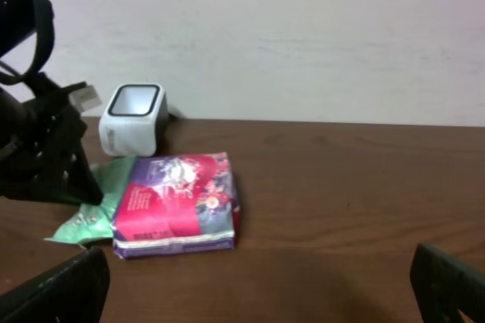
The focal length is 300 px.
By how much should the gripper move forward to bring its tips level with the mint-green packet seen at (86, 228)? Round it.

17 centimeters

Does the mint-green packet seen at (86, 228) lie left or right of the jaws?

left

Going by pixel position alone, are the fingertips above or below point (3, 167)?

below

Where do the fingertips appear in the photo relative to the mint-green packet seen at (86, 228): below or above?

below

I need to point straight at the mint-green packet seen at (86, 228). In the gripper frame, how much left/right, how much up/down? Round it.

left: 17 centimeters / down: 11 centimeters

